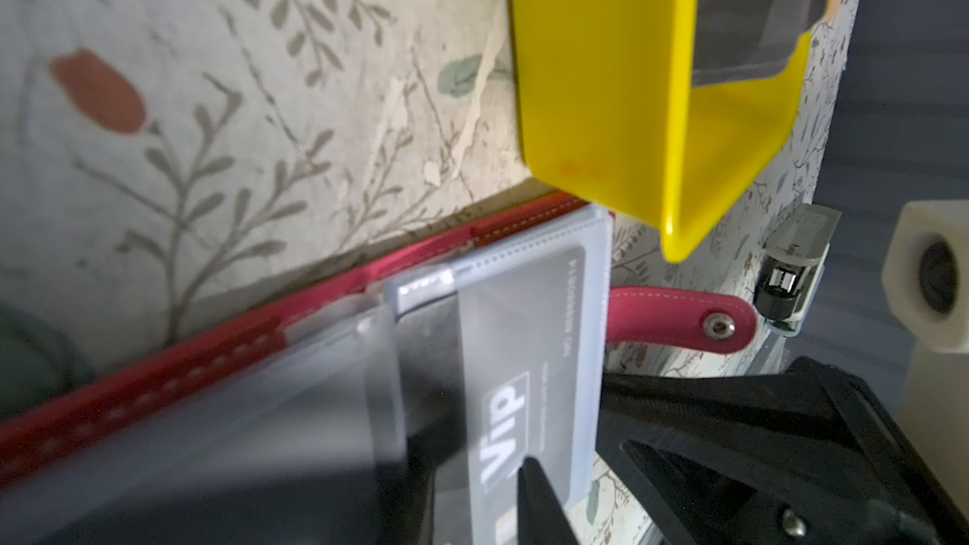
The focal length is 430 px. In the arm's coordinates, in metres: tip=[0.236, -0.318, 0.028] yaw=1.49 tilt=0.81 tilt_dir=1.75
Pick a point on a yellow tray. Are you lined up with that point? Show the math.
Yellow tray: at (653, 147)
Going straight down, the gripper lands at: (448, 471)
Offset right in the picture: about 0.020 m
Offset up in the picture: about 0.069 m
Picture right, in the arm's axes = (cos(yaw), sin(yaw)) = (cos(1.49), sin(1.49)) = (0.081, 0.997)
Picture up, in the arm's axes = (-sin(yaw), cos(yaw)) = (-0.997, 0.081)
Move = offset right * picture right + offset up * picture up = 0.020 * (0.081, 0.997) + 0.069 * (-0.997, 0.081) = (-0.067, 0.026) m
Target = tip + move = (0.236, -0.318) + (-0.067, 0.026) = (0.169, -0.292) m
Distance to move = sqrt((-0.067)^2 + 0.026^2) = 0.072 m
Lined up (within 0.02 m)? 0.072 >= 0.02, so no
